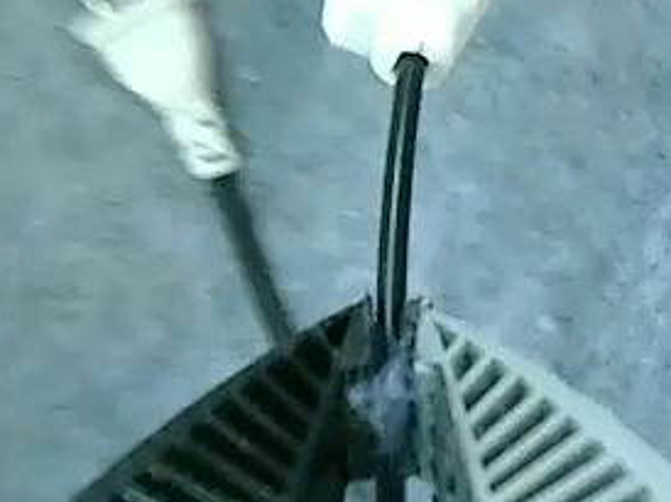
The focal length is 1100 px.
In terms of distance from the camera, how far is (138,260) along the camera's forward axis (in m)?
0.25

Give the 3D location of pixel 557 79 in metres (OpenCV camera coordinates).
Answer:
(0.043, -0.033, 0.209)

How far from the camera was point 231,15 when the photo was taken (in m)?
0.23

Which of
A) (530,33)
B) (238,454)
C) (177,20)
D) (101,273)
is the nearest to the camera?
(238,454)

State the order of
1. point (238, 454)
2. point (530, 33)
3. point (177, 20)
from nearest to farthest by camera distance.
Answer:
point (238, 454)
point (530, 33)
point (177, 20)

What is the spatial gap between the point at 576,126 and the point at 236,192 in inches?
2.90

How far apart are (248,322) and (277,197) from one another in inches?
1.14

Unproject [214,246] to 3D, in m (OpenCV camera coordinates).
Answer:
(-0.026, -0.001, 0.242)

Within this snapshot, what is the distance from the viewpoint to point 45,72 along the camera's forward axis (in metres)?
0.25

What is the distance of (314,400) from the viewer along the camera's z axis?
11.4 centimetres

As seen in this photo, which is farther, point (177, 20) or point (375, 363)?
point (177, 20)

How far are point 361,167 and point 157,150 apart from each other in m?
0.05

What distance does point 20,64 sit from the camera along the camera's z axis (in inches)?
9.73

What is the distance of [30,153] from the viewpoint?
0.826 feet

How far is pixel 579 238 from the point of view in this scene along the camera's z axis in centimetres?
21.5

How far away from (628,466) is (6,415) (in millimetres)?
202

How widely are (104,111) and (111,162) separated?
11 millimetres

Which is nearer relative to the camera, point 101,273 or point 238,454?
point 238,454

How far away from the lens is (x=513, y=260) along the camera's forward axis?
221 mm

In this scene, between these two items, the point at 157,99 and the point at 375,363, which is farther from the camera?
the point at 157,99

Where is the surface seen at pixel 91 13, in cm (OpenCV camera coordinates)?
(-5.2, -5.1, 23.9)

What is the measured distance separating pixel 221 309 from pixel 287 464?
142 millimetres

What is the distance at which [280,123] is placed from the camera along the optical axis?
230 mm
